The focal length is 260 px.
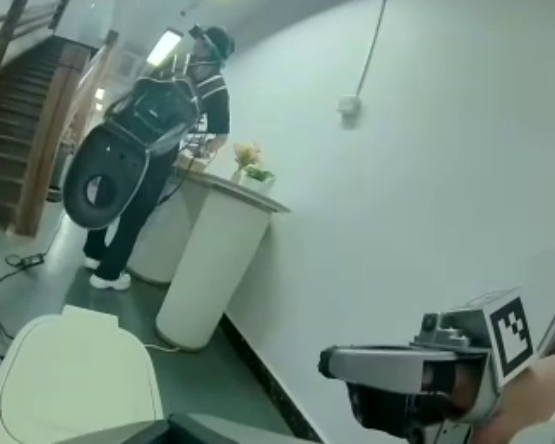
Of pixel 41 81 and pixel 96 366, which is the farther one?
pixel 41 81

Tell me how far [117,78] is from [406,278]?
519.3 centimetres

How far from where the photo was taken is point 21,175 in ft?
5.059

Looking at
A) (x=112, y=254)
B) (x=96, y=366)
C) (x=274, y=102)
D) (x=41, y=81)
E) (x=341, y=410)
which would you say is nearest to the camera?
(x=96, y=366)

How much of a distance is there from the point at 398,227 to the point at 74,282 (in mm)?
1552

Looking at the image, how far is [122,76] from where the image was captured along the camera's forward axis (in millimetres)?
3975

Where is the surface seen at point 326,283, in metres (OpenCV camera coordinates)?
(0.218, 0.258, 1.156)

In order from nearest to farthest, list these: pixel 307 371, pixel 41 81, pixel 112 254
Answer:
pixel 307 371 → pixel 112 254 → pixel 41 81

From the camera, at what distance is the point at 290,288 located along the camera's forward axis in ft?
4.173

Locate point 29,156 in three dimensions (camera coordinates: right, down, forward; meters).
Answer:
(-1.490, -0.532, 1.176)

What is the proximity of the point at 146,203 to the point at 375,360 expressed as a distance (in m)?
1.324

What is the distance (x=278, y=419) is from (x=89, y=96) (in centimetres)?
380.9

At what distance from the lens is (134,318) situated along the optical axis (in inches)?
42.76

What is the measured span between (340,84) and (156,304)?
1630 millimetres

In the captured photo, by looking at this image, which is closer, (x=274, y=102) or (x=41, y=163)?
(x=41, y=163)

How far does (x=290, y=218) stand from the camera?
144.6cm

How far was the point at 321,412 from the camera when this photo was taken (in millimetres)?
896

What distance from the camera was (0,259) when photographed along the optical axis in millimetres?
847

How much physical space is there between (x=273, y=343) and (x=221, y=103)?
1252 millimetres

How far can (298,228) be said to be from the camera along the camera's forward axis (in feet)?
4.536

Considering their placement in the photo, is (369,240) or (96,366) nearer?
(96,366)

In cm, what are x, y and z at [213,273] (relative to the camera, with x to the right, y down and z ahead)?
(-26.6, 21.6, 107.7)

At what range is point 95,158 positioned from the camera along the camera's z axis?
0.995 m
